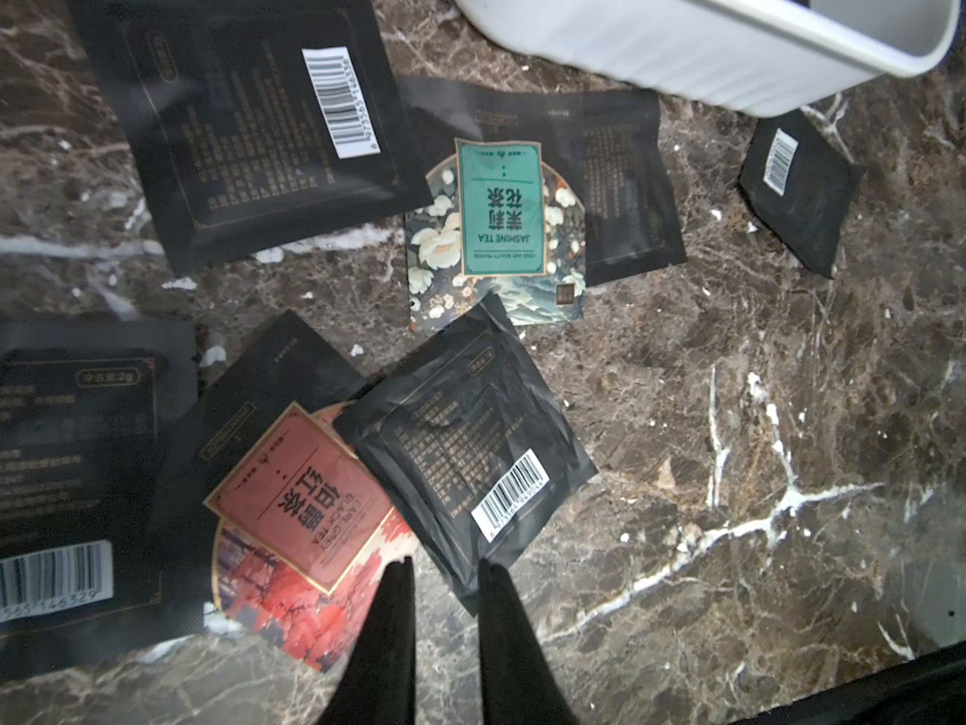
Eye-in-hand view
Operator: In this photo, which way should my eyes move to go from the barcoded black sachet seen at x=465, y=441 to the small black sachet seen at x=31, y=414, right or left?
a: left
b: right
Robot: a
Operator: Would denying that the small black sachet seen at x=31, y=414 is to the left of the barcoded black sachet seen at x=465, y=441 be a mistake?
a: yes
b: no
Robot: a
